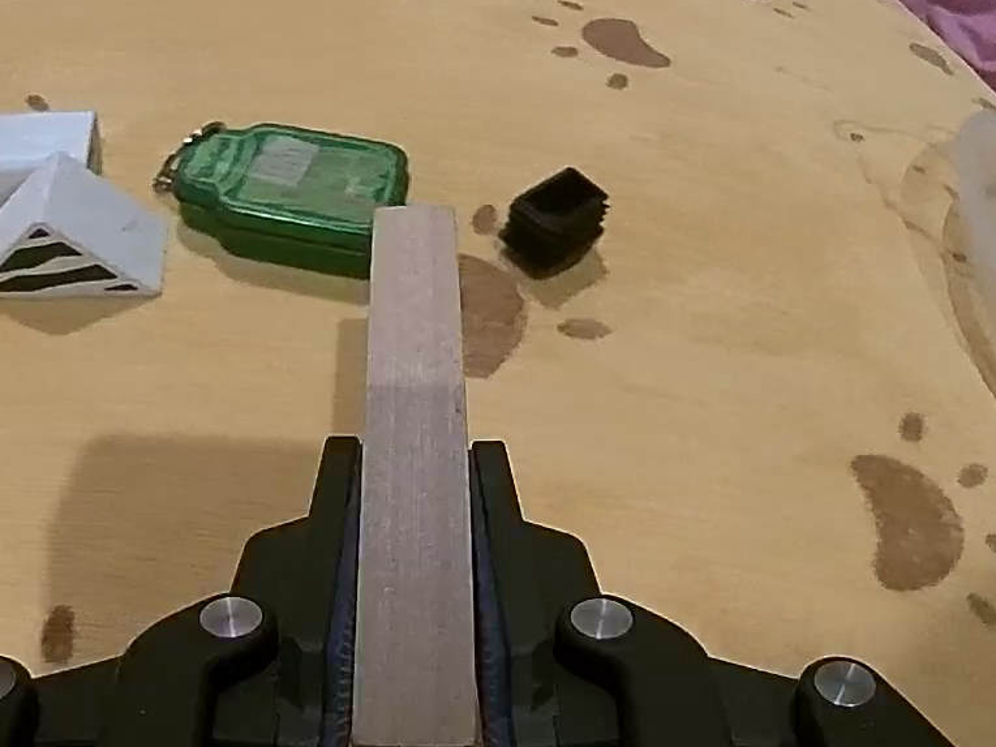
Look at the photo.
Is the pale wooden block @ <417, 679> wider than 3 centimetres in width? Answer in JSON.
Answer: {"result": false}
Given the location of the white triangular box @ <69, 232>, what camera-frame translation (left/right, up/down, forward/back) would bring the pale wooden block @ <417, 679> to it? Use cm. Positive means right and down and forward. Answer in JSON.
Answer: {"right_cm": -8.9, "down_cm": -5.7, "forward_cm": 10.7}
